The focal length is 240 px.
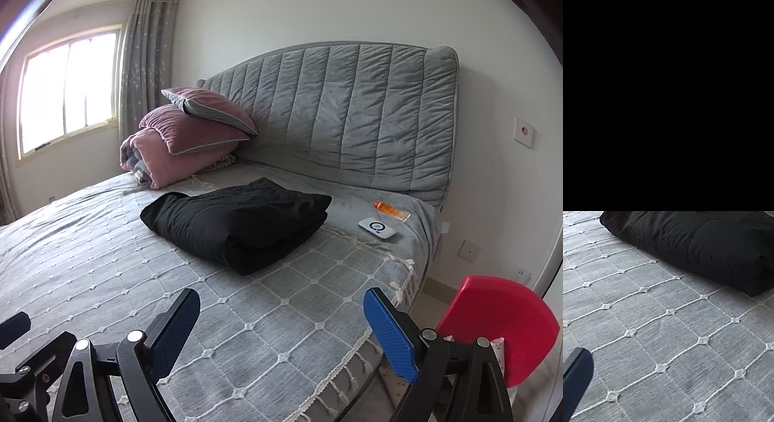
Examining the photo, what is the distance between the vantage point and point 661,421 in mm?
246

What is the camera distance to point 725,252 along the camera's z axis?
0.356 meters

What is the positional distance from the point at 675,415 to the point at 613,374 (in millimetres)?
87

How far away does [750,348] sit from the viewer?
12.74 inches

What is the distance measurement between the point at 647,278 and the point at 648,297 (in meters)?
0.055

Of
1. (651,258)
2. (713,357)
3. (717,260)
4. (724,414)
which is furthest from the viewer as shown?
(651,258)

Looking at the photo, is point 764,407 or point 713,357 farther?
point 713,357

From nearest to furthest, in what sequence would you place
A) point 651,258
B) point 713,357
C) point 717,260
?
point 713,357 < point 717,260 < point 651,258

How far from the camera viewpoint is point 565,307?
0.358 meters

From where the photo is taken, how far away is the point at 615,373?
0.936ft

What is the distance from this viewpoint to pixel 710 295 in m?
0.408

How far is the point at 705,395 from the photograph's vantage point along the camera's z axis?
0.271 metres

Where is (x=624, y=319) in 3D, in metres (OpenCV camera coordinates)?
(-0.064, 0.005, 0.352)

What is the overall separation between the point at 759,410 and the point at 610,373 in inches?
7.13

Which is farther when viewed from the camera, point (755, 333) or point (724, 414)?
point (755, 333)

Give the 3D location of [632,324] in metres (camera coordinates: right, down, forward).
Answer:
(-0.051, 0.012, 0.345)

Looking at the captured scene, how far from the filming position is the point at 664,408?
0.845 feet

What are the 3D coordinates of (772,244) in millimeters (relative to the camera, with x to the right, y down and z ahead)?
(180, -122, 380)

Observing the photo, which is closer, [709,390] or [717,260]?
[709,390]

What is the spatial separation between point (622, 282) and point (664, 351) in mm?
164

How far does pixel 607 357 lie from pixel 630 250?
0.899 ft

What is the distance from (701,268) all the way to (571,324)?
0.761ft

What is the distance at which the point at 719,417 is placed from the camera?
252mm
